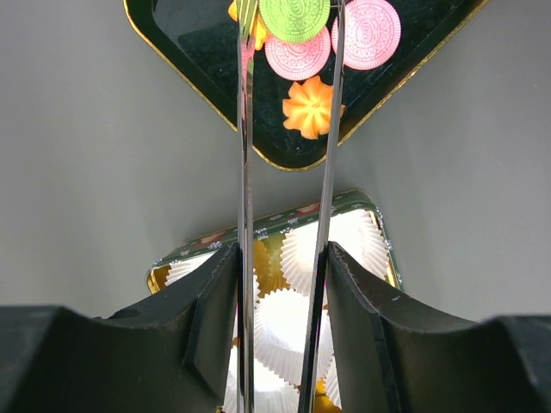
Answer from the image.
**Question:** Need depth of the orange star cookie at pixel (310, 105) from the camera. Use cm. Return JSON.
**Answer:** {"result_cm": 23.0}

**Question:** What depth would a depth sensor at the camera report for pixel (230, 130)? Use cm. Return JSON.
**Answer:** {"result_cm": 25.8}

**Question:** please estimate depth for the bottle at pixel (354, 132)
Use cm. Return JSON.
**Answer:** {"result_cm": null}

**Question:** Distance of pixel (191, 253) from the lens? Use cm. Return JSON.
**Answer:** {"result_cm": 23.7}

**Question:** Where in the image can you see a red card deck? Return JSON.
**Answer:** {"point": null}

